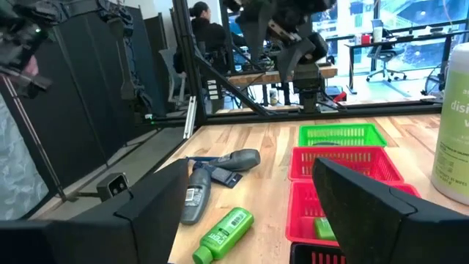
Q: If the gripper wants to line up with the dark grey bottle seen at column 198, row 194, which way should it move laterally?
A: Left.
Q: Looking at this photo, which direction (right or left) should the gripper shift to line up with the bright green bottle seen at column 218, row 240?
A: Left.
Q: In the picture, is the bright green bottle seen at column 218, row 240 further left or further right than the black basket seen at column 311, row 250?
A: Left.
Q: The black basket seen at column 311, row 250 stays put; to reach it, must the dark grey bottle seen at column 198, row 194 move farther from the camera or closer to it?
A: Closer.
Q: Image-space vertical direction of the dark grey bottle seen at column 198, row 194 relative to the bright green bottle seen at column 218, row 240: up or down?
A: Up.
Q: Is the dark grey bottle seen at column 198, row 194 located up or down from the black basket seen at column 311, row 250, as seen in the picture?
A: Up.
